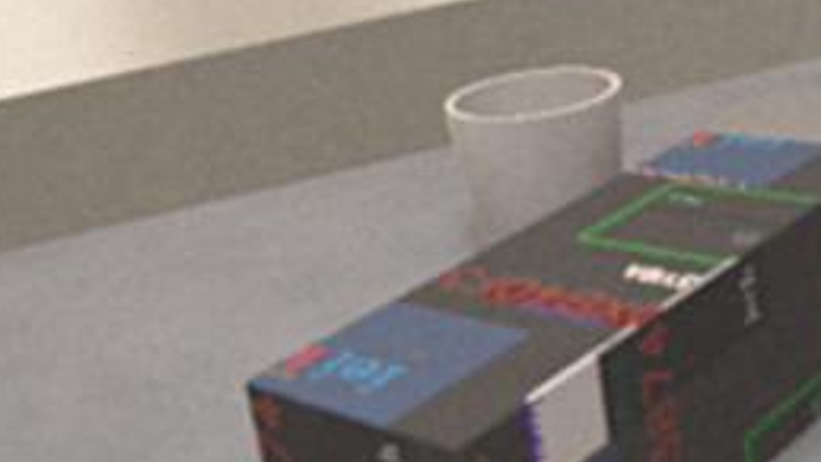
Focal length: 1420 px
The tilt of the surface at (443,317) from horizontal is 0°.
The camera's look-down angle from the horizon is 20°.
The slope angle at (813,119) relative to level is 0°.
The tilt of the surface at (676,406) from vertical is 0°.
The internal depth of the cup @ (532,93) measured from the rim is 2 in.
